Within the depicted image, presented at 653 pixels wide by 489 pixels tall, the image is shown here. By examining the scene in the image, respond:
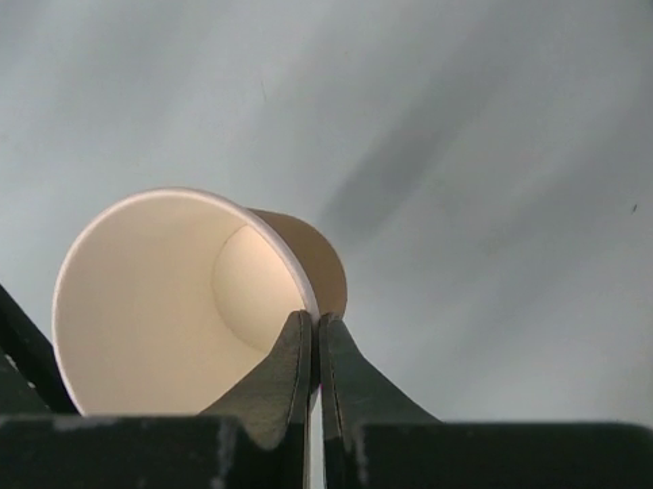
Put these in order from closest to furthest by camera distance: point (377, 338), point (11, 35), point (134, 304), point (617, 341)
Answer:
point (134, 304), point (617, 341), point (377, 338), point (11, 35)

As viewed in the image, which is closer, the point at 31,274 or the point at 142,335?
the point at 142,335

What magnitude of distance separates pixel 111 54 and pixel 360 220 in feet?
0.66

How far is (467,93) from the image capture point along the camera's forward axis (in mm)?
272

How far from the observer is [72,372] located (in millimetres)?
161

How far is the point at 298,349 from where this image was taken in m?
0.11

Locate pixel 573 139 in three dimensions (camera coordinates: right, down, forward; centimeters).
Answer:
(12.0, -5.1, 25.7)

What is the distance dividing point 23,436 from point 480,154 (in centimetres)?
26.6

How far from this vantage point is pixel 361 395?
8.7 cm

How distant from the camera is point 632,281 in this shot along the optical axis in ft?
0.83

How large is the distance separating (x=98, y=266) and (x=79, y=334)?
23mm

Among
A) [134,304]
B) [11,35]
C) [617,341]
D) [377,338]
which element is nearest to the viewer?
[134,304]

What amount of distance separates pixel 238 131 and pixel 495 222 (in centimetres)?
15.8

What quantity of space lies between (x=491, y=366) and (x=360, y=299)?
0.262 feet

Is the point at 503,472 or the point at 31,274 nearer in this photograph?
the point at 503,472

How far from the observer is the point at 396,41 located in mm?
282

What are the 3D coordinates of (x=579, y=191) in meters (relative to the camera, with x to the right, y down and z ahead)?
(0.123, -0.026, 0.259)

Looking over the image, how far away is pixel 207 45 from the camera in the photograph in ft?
1.05

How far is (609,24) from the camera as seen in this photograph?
0.812 ft

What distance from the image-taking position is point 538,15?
0.26 metres

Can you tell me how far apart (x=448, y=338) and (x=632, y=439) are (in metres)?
0.26

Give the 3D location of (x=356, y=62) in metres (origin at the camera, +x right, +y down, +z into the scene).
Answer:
(0.016, -0.099, 0.291)

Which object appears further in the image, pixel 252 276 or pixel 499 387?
pixel 499 387
